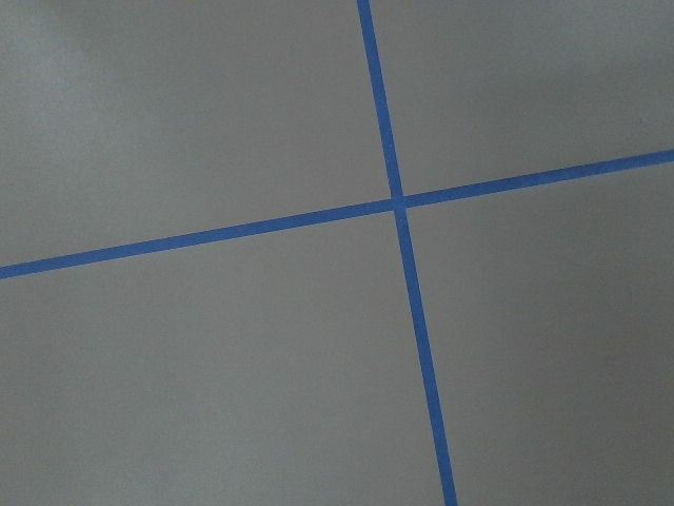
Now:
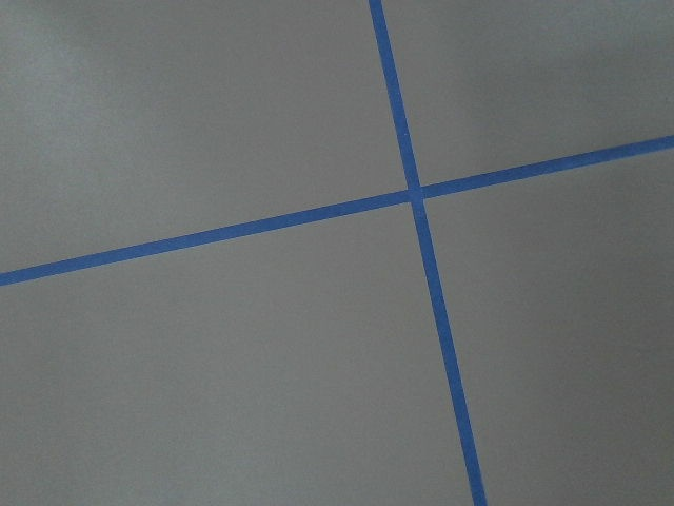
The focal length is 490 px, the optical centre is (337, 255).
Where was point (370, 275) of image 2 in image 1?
[352, 279]
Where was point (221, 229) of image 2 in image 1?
[212, 231]
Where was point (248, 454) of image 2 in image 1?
[232, 445]
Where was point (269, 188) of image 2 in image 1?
[258, 193]
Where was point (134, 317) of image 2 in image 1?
[127, 313]
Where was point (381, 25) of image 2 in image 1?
[371, 39]
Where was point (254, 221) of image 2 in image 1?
[244, 225]
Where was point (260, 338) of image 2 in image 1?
[247, 336]
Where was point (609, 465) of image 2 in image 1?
[573, 466]
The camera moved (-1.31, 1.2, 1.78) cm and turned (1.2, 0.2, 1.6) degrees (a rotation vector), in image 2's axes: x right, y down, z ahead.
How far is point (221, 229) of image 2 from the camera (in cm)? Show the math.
Same point in image 1: (212, 231)
Lens distortion: small
Without the rotation = (212, 231) rotated by (-1.2, -0.2, -1.6) degrees = (210, 245)
Shift in y = 245 - 229 = 16 px
Pixels from centre = 245 - 255 = -10 px
Depth = (focal length * move down - pixels from centre * move ahead) / shift = (490 * 1.2 - (-10) * 1.78) / 16 = (588 - (-17.8)) / 16 = 605.8 / 16 = 37.9 cm
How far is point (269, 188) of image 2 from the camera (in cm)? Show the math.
Same point in image 1: (258, 193)
Lens distortion: small
Without the rotation = (258, 193) rotated by (-1.2, -0.2, -1.6) degrees = (255, 206)
Shift in y = 206 - 188 = 18 px
Pixels from centre = 206 - 255 = -49 px
Depth = (focal length * move down - pixels from centre * move ahead) / shift = (490 * 1.2 - (-49) * 1.78) / 18 = (588 - (-87.22)) / 18 = 675.22 / 18 = 37.5 cm
